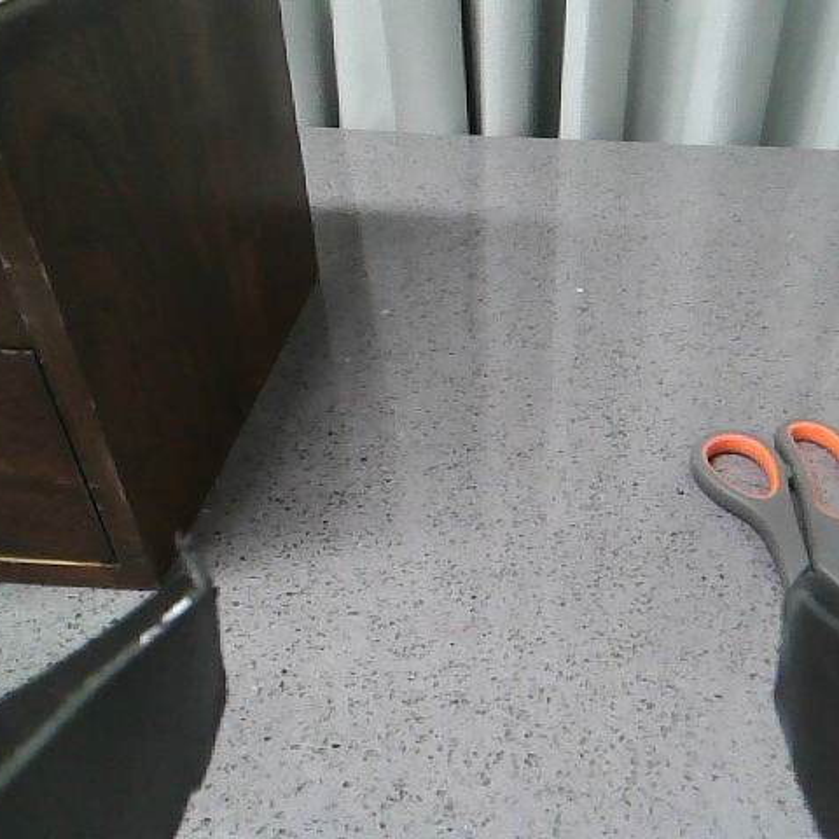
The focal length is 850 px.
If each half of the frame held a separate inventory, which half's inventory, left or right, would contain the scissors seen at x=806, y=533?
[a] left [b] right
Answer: [b] right
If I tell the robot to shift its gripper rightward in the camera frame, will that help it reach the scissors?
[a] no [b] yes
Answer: [b] yes
